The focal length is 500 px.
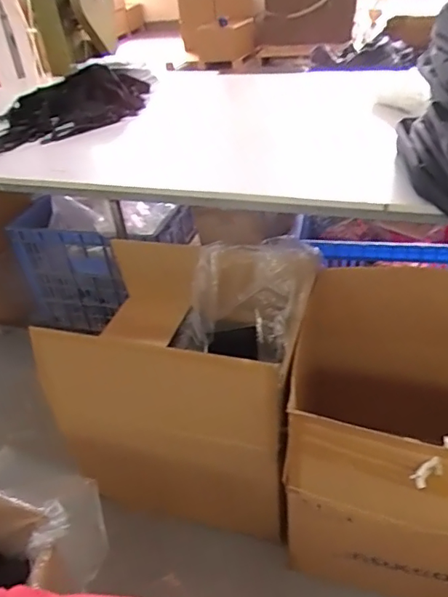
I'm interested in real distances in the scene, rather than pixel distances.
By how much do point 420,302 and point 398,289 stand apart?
67mm

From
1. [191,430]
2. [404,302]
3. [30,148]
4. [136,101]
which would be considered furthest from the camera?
[136,101]

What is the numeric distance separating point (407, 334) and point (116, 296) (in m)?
1.154

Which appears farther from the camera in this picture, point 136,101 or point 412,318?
point 136,101

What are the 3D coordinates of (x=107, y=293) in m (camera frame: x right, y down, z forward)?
(-0.473, -0.020, 2.021)

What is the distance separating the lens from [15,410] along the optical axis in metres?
1.789

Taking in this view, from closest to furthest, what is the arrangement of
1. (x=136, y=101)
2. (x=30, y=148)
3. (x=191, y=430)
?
(x=191, y=430)
(x=30, y=148)
(x=136, y=101)

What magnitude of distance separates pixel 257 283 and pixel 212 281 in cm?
14.1

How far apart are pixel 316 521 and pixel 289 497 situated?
76mm

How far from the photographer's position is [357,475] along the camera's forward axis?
37.97 inches

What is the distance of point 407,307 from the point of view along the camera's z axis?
132.3 centimetres

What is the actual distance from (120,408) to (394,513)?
652 millimetres

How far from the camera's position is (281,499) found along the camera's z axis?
3.813 ft

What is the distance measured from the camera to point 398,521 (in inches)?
38.83

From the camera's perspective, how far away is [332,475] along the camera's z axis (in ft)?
3.260

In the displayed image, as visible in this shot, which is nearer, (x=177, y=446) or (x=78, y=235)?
(x=177, y=446)

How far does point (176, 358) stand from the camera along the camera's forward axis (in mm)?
1074

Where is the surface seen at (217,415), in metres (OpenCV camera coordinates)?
(-0.014, 0.266, 1.137)

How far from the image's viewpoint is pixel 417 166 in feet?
3.819

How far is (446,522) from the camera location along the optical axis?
953 millimetres

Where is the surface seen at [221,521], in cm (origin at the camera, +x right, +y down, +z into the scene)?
(-0.7, 56.6, 126.9)

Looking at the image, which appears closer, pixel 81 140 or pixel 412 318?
pixel 412 318

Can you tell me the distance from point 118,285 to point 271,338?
2.867ft
